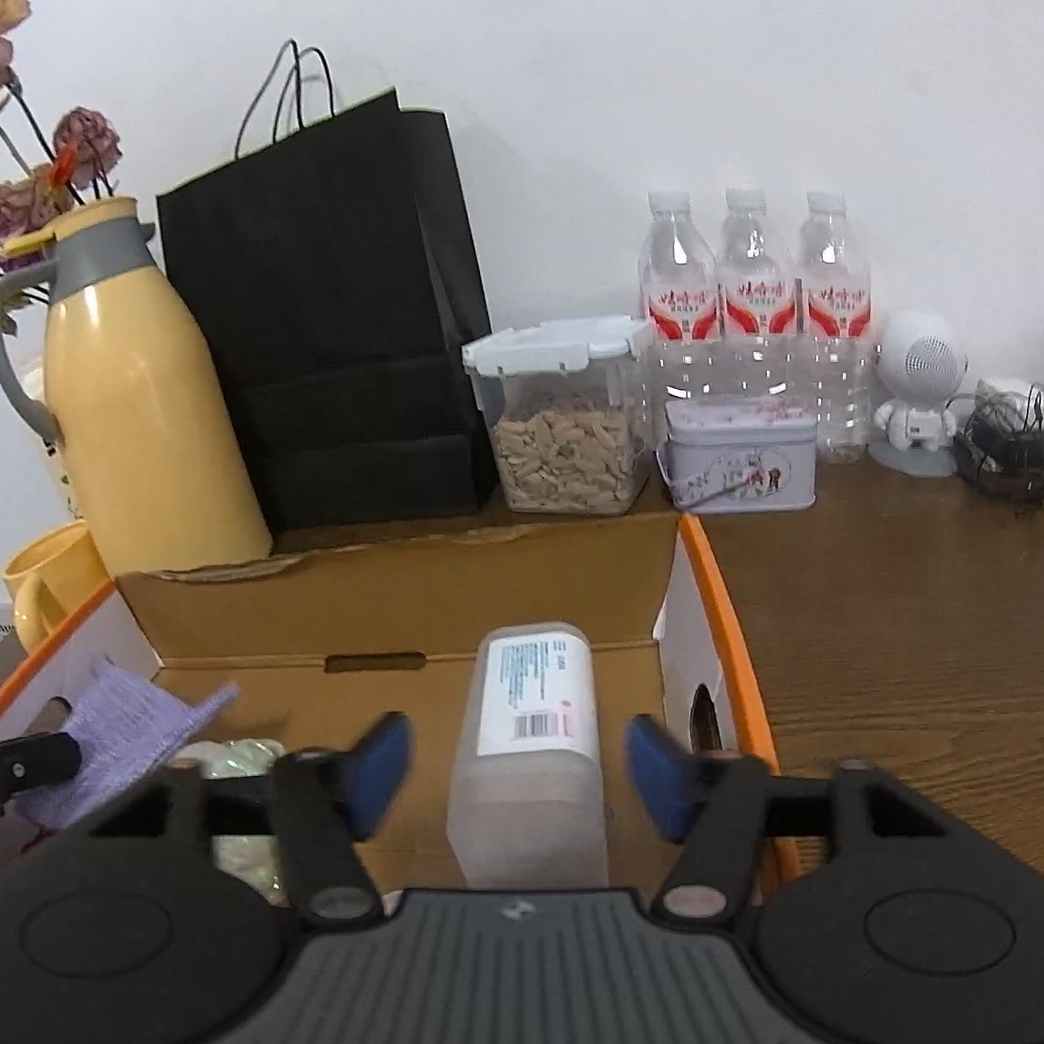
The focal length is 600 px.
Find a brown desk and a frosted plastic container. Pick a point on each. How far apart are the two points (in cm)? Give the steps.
Brown desk: at (965, 647), depth: about 24.4 cm
Frosted plastic container: at (532, 752), depth: about 15.7 cm
Offset in the image plane: about 22.4 cm
Depth offset = 24.4 - 15.7 = 8.7 cm
Total distance = sqrt(offset in the image plane^2 + depth offset^2) = sqrt(22.4^2 + 8.7^2) = 24.0 cm
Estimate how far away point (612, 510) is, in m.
0.419
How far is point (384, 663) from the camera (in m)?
0.309
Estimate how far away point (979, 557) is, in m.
0.306
